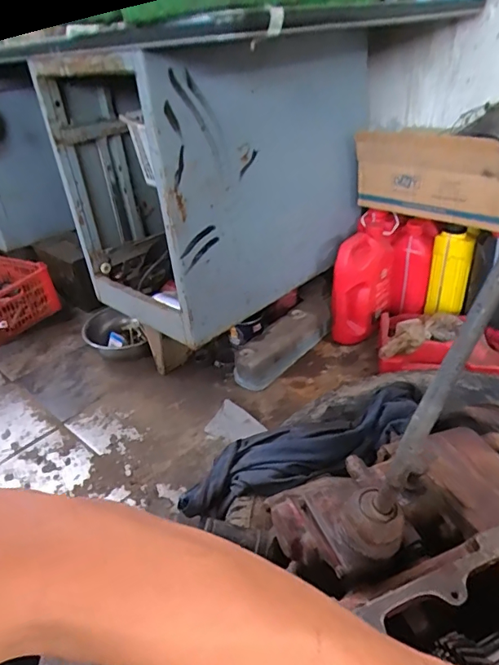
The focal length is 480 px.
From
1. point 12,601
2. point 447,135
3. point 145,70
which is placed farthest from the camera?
point 447,135

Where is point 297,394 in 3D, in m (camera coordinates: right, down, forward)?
(0.113, 0.148, 1.134)

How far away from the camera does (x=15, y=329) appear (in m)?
1.361

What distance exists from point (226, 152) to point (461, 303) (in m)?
0.727

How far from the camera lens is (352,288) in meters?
1.213

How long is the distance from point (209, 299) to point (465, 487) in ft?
2.028

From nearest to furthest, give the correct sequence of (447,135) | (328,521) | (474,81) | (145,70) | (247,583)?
(247,583) → (328,521) → (145,70) → (447,135) → (474,81)

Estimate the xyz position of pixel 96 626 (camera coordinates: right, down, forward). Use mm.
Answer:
(-64, 122, 199)

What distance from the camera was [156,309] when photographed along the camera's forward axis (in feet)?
3.588

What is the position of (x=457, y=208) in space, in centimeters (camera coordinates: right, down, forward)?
(47.7, -28.6, 109.7)

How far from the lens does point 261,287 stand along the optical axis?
1.096 metres

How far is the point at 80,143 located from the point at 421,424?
108.5cm

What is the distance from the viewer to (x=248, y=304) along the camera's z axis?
3.592 ft

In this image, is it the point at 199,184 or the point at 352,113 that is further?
the point at 352,113

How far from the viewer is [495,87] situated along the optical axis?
111.6cm

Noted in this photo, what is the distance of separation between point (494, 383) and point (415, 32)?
33.35 inches

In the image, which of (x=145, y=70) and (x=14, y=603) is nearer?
(x=14, y=603)

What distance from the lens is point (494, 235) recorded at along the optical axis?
1.082 m

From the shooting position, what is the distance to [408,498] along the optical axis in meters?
0.552

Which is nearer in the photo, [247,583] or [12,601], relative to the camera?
[12,601]

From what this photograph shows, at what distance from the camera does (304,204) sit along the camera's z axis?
3.709 feet

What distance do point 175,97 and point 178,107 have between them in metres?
0.019

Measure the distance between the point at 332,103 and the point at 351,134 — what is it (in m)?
0.123
